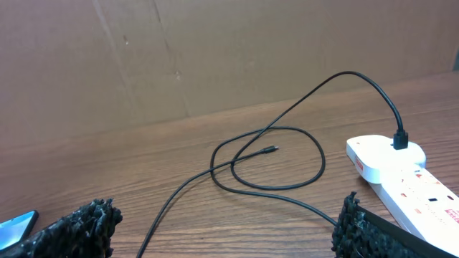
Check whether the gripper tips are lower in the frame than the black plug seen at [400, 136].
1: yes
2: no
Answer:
1
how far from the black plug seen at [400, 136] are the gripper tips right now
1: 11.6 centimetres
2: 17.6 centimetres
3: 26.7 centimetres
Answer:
3
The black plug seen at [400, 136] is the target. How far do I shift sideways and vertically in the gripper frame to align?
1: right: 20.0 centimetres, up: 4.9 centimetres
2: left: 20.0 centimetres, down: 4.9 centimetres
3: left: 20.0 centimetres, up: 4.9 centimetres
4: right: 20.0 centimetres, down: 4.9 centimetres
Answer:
4
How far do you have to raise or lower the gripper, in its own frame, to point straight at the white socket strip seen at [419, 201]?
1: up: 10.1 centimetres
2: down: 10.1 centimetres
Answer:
2
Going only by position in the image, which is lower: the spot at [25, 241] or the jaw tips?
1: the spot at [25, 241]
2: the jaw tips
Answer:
1
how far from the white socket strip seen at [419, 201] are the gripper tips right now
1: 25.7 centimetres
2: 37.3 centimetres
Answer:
1
